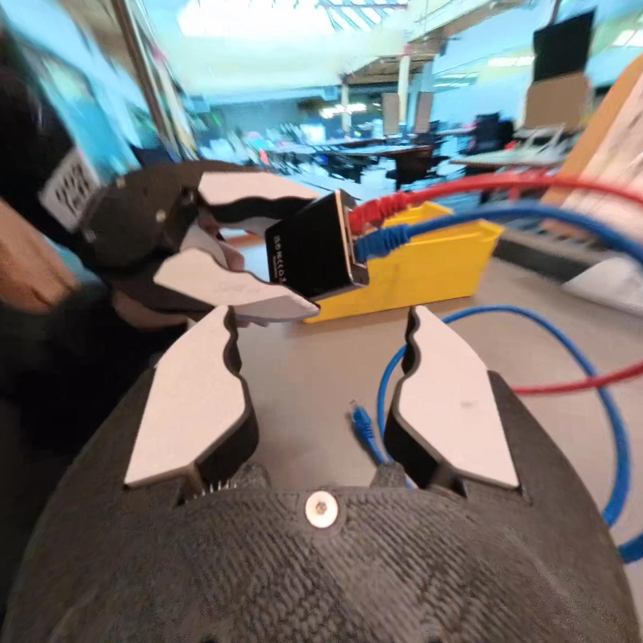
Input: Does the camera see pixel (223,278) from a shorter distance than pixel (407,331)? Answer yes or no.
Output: no
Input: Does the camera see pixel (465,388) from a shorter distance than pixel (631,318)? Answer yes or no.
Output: yes
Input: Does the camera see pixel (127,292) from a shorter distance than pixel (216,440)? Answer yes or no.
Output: no
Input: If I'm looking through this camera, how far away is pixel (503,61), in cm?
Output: about 471cm
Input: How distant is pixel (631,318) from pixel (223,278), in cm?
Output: about 48cm
